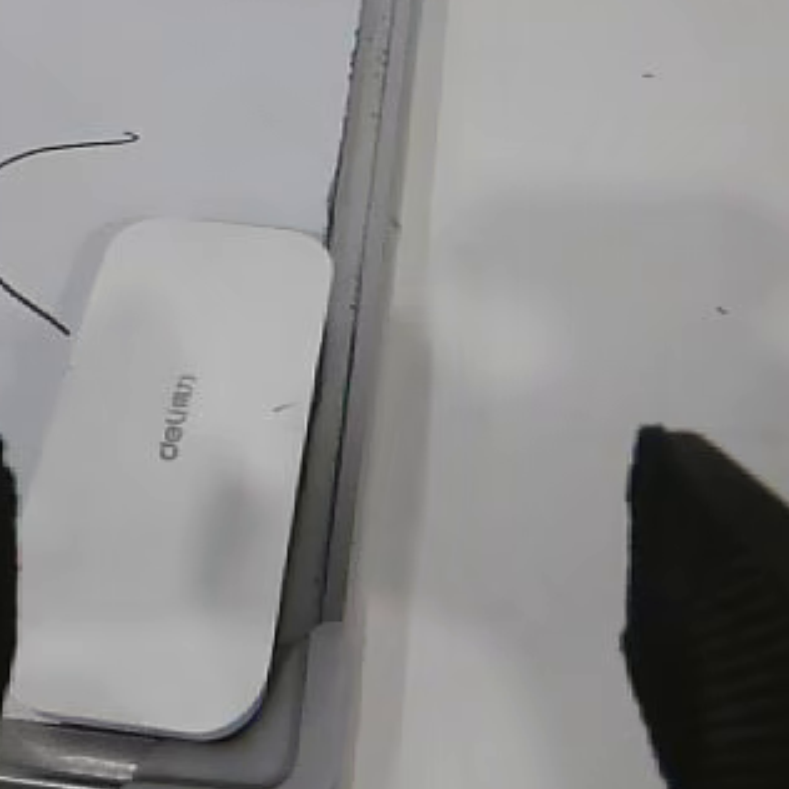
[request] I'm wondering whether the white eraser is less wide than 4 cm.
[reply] no
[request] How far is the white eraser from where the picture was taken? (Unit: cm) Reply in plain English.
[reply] Somewhere near 29.0 cm.
